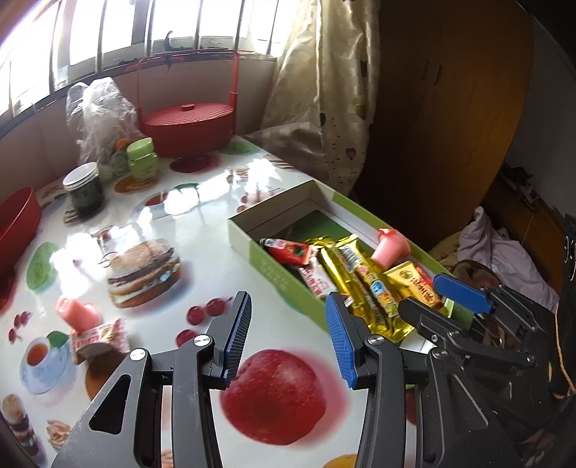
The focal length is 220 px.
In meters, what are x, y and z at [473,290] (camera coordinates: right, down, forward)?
(0.150, 0.039, 0.127)

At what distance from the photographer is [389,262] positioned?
9.07 inches

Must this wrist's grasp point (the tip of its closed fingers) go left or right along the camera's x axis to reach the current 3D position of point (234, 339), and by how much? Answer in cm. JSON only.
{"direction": "left", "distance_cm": 2.0}

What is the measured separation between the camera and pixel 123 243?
22.4cm

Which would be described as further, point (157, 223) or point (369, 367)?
point (157, 223)

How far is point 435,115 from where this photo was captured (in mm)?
602

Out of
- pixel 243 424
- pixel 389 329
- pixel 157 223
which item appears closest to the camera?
pixel 243 424

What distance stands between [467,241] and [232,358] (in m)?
0.983

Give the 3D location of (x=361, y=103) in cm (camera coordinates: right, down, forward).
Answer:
(23.3, -43.0, 56.1)

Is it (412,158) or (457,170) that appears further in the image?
(412,158)

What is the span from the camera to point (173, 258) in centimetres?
22.3

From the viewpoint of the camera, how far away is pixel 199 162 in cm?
37.8

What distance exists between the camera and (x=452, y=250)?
0.733 m

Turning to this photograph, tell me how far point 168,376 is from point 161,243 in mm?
207

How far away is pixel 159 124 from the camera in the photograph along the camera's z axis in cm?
33.8

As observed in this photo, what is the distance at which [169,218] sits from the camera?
0.265 meters

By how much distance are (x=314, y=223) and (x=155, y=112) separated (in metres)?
0.454

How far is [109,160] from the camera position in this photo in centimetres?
29.8

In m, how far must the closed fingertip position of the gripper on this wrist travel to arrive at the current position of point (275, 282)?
0.081

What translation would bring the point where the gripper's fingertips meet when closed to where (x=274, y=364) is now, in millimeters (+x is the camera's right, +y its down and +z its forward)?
(-9, 68, 35)

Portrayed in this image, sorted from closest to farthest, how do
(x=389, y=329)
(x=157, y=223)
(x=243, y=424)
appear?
(x=243, y=424), (x=389, y=329), (x=157, y=223)

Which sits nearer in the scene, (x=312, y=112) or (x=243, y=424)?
(x=243, y=424)

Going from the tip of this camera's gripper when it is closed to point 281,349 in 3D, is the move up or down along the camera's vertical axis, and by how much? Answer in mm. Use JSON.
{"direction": "down", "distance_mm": 58}

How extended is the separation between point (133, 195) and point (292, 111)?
2.012 ft

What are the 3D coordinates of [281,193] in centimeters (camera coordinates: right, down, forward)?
(-0.6, -6.0, 27.1)

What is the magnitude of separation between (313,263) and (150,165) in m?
0.318

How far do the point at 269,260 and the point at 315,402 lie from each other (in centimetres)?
13.2
